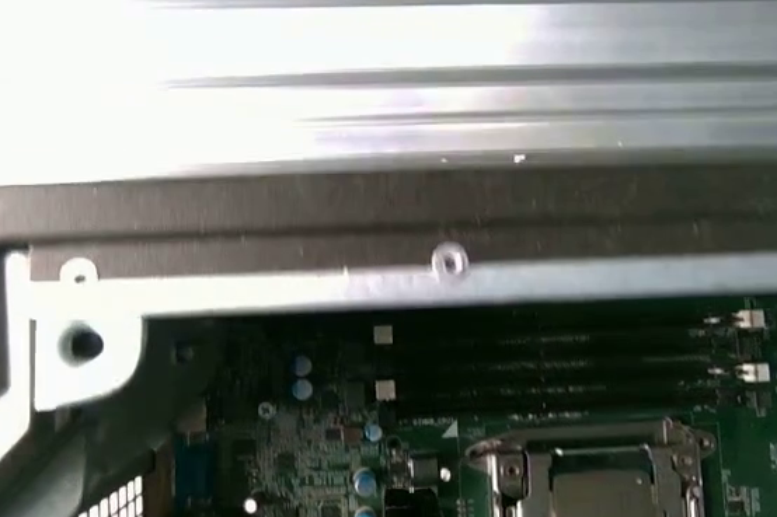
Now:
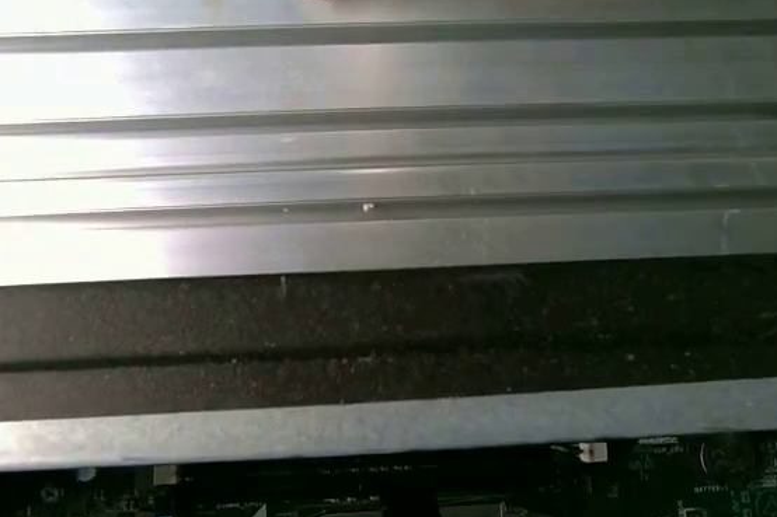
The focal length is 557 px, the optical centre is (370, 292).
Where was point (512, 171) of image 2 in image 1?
[656, 126]
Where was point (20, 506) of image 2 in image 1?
[241, 420]
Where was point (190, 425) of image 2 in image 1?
[761, 262]
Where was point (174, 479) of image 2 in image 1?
[392, 395]
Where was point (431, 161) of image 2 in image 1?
[582, 116]
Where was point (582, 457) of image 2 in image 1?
[745, 378]
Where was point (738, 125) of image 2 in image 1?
out of view
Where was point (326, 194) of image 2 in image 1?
[487, 145]
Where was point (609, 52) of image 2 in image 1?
[747, 14]
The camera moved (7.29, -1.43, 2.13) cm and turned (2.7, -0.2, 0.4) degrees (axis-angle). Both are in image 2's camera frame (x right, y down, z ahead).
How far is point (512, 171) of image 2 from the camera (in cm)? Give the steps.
In image 1: (656, 126)
Lens distortion: small
Corrected for the turn = (656, 126) rotated by (-2.7, 0.2, -0.4) degrees = (654, 152)
Disparity in x = 654 - 512 = 142 px
Pixels from centre = 654 - 370 = 284 px
Depth = (focal length × move right - pixels from centre × move ahead) / disparity = (557 × 7.29 - 284 × 2.13) / 142 = (4060.53 - 604.92) / 142 = 3455.61 / 142 = 24.3 cm
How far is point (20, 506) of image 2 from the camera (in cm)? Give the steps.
In image 1: (241, 420)
Lens distortion: small
Corrected for the turn = (241, 420) rotated by (-2.7, 0.2, -0.4) degrees = (242, 449)
Disparity in x = 242 - 20 = 222 px
Pixels from centre = 242 - 370 = -128 px
Depth = (focal length × move right - pixels from centre × move ahead) / disparity = (557 × 7.29 - (-128) × 2.13) / 222 = (4060.53 - (-272.64)) / 222 = 4333.17 / 222 = 19.5 cm
